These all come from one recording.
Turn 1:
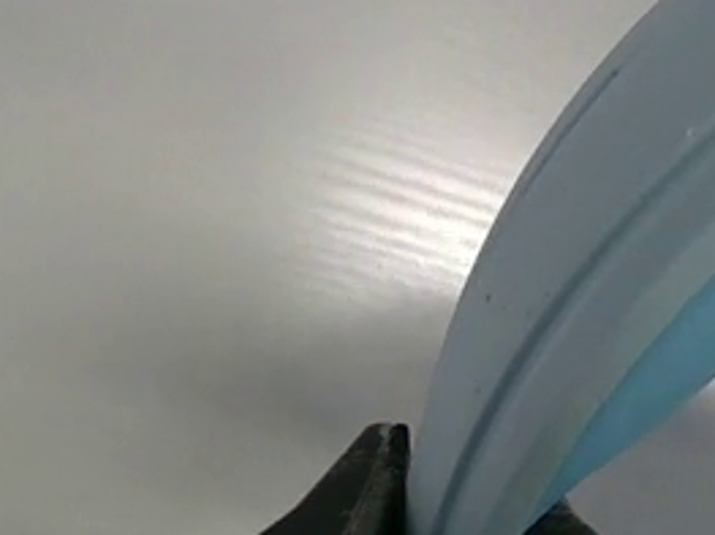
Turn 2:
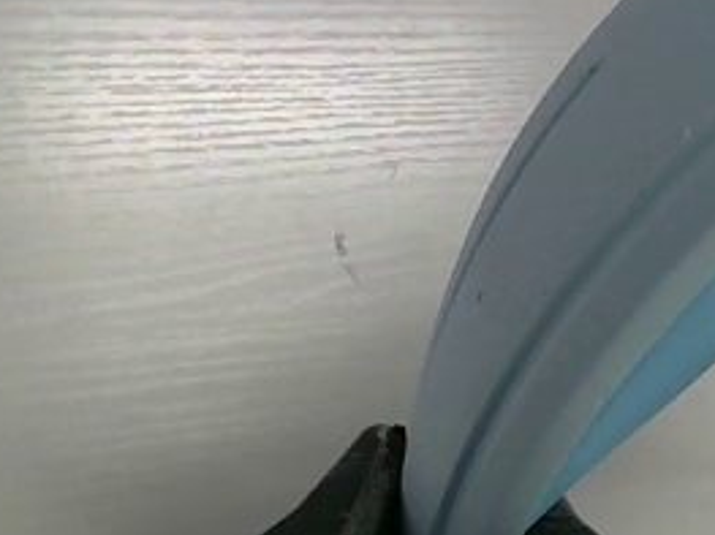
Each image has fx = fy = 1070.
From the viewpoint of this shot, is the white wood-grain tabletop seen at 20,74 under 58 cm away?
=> Yes.
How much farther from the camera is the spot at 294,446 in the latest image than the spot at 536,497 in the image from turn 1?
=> 19.2 cm.
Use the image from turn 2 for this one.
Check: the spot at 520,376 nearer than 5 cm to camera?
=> No.
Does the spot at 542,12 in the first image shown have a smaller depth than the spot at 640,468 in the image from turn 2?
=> Yes.
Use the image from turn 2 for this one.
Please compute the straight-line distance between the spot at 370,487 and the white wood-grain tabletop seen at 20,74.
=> 19.2 cm.
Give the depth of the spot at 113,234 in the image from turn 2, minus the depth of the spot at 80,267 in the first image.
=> 4.1 cm.
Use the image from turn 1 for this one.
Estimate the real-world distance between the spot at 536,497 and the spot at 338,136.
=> 17.0 cm.
